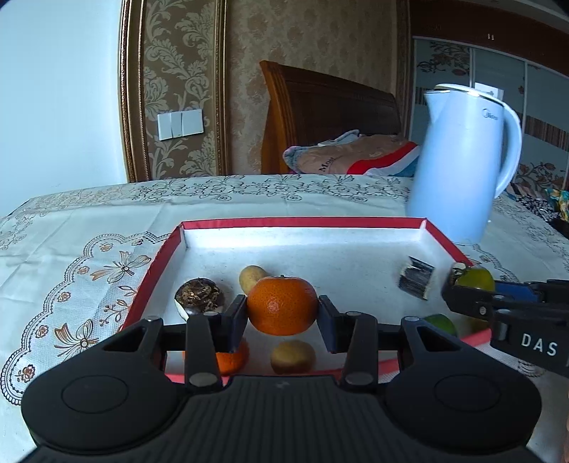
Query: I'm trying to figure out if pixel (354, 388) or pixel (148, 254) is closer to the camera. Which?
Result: Pixel (354, 388)
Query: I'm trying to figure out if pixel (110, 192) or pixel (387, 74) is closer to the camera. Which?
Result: Pixel (110, 192)
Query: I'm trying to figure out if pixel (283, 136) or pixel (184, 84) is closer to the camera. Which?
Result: Pixel (184, 84)
